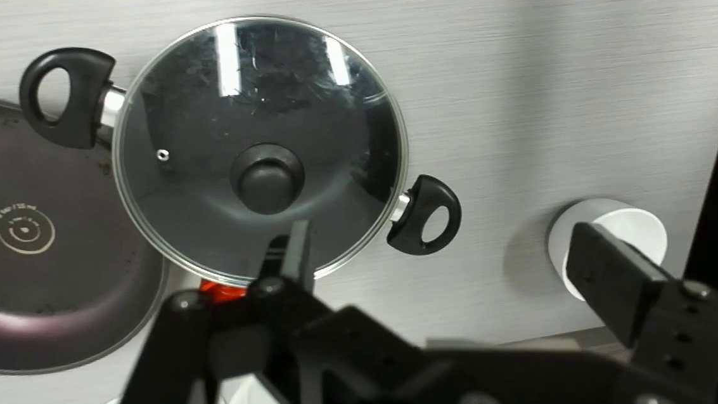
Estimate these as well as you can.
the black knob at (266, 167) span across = 5.5cm
